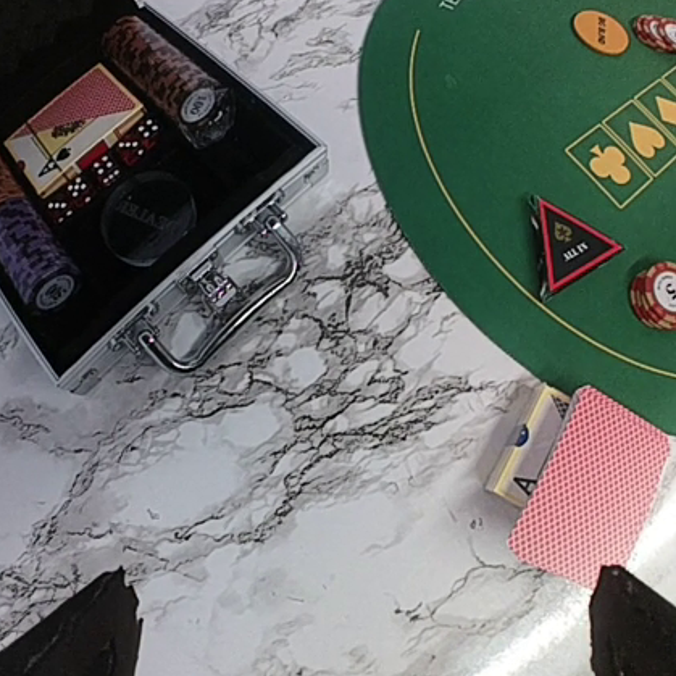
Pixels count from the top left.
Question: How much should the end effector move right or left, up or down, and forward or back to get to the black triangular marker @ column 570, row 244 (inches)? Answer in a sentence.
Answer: Measured from the fingertips in the gripper frame, the black triangular marker @ column 570, row 244 lies 5 inches to the right, 0 inches up and 10 inches forward.

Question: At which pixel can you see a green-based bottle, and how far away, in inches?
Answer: I can't find the green-based bottle in this picture.

